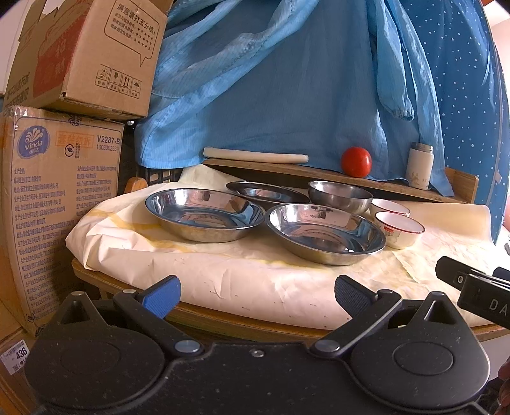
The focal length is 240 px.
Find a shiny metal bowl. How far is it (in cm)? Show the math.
Location: (199, 215)
Endpoints: (149, 210), (263, 221)
Apparent size = sqrt((263 - 149)^2 + (221 - 210)^2) = 115 px
Physical size: about 14.6 cm
Distance from the camera = focal length * physical size / apparent size = 240 * 14.6 / 115 = 30.5 cm
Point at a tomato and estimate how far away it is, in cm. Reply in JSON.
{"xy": [356, 160], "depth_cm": 46.6}
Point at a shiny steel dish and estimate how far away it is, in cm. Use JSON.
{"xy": [324, 198], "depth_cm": 39.5}
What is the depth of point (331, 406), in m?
0.038
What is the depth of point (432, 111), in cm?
42.9
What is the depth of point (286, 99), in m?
0.504
